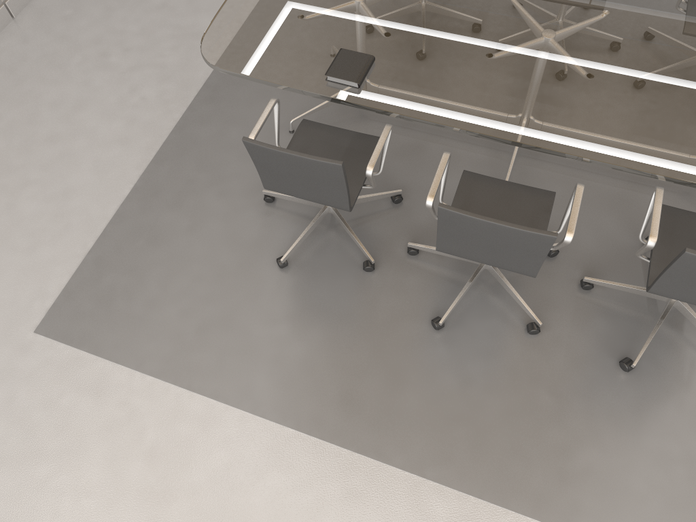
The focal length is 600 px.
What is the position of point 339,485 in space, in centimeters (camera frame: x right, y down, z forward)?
(-3, 91, 244)

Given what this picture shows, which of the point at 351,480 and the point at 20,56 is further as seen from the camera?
the point at 20,56

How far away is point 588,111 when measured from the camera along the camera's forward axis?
2436 mm

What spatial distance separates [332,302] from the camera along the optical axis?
2.87 m

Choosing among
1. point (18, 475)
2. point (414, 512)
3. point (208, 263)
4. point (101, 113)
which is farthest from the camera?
point (101, 113)

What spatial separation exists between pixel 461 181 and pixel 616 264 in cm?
90

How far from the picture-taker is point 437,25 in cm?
276

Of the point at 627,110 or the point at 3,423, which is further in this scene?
the point at 3,423

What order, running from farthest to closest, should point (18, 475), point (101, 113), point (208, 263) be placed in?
point (101, 113), point (208, 263), point (18, 475)

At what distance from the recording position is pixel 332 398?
103 inches

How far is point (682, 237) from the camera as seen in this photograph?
96.6 inches

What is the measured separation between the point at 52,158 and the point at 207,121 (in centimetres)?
90

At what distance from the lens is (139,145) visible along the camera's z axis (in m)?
3.45

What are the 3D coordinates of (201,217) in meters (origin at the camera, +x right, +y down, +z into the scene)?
(-0.77, -0.23, 3.16)

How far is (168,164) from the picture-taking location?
3361 millimetres

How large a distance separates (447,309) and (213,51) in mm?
1597

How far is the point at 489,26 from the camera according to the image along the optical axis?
273 cm

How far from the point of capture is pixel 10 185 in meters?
3.35

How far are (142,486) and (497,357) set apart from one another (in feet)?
5.26

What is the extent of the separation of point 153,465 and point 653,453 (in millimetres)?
2050

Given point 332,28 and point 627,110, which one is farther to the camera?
point 332,28

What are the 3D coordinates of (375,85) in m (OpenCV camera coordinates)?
(0.12, -0.75, 2.58)

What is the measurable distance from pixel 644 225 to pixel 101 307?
2.47m
